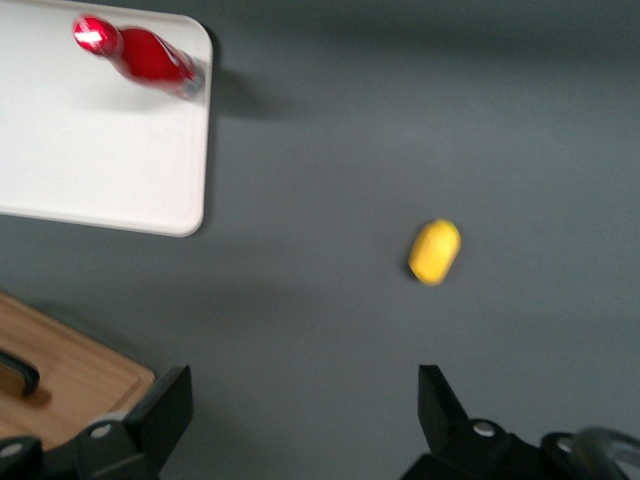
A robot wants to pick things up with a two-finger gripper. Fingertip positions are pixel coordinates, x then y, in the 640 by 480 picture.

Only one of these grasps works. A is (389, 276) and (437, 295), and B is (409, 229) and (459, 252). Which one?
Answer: B

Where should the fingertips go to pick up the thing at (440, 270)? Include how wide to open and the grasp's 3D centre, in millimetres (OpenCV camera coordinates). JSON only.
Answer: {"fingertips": [[399, 240], [462, 257]], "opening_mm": 87, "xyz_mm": [142, 11, 511]}

